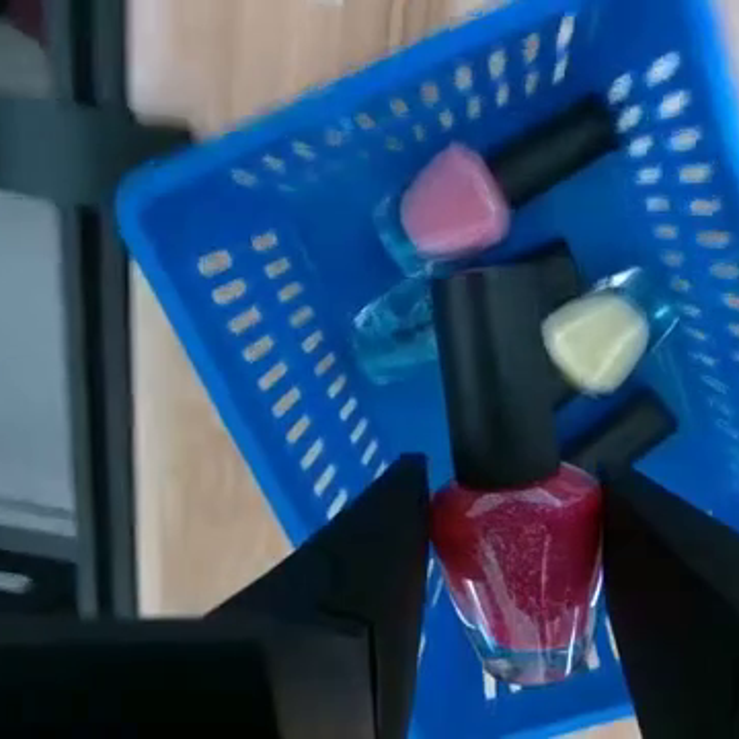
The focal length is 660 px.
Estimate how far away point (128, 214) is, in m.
0.13
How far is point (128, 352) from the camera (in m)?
0.20
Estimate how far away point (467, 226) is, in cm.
16.0
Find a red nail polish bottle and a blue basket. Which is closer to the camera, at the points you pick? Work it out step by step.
Red nail polish bottle: pixel (516, 567), depth: about 8.6 cm
Blue basket: pixel (235, 310), depth: about 14.9 cm
Depths: 8.6 < 14.9
Closer to the camera: red nail polish bottle
